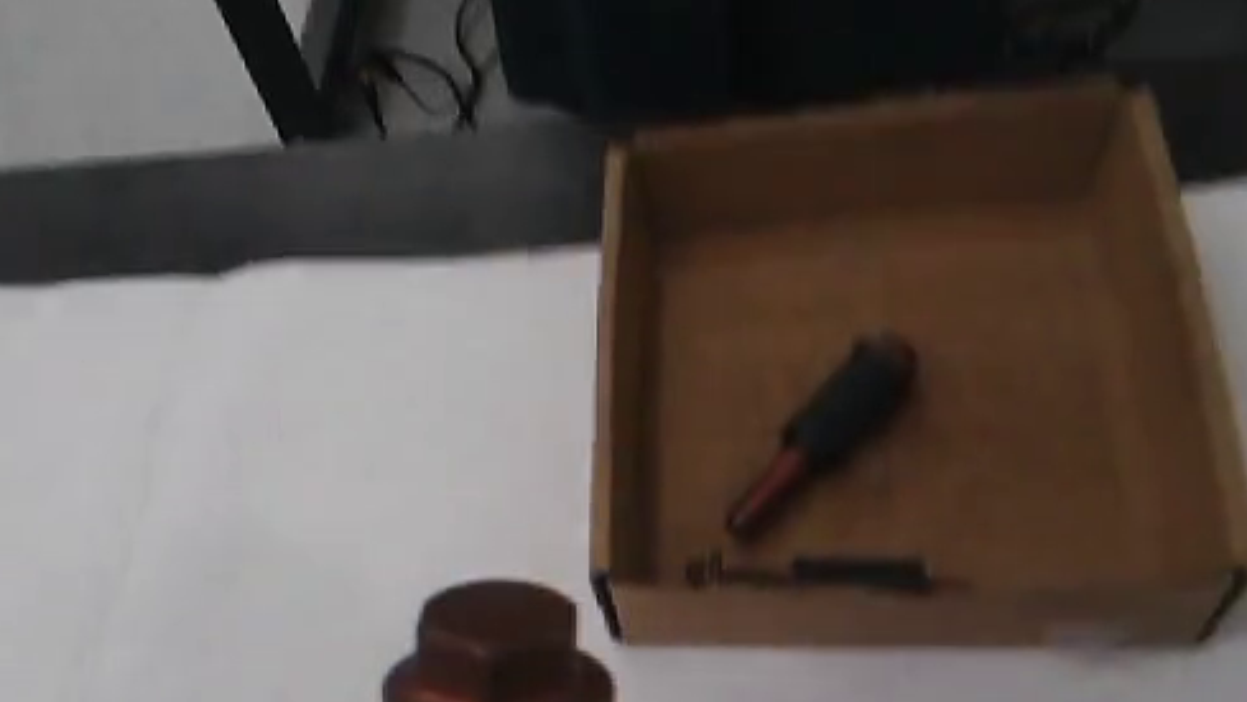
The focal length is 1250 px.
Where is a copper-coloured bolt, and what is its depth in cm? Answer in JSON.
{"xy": [493, 672], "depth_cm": 10.0}
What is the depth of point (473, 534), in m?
0.352
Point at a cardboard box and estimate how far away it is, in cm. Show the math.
Pixel: (896, 608)
Edge pixels: (597, 376), (1219, 358)
Apparent size = sqrt((1219 - 597)^2 + (376 - 358)^2) = 622 px
Actual size ≈ 14.5 cm
Depth = focal length * actual size / apparent size = 1250 * 14.5 / 622 = 29.1 cm
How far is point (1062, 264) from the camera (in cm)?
34.2
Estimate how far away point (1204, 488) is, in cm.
28.5
